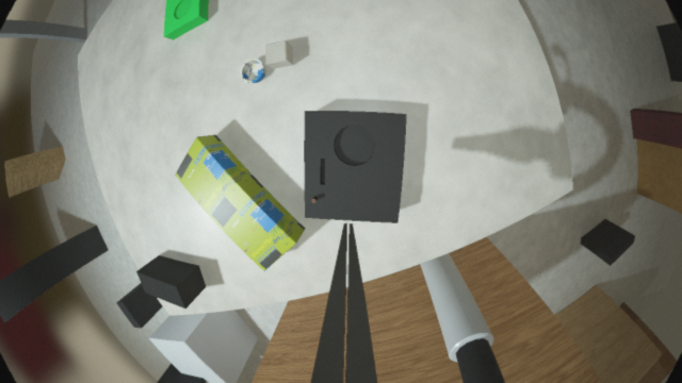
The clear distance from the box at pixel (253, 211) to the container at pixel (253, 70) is 8.2 cm.
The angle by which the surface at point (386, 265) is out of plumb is 90°.
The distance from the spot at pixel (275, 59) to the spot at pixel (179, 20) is 18.6 cm.
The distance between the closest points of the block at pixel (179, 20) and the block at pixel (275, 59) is 12.8 cm.
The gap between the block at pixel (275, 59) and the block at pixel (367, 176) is 6.3 cm.
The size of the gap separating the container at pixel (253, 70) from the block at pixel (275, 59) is 0.8 cm.
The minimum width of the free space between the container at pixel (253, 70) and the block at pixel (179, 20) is 11.4 cm.
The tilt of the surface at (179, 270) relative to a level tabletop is 90°.
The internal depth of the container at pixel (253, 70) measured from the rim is 1.2 cm.
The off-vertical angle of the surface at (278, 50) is 90°.
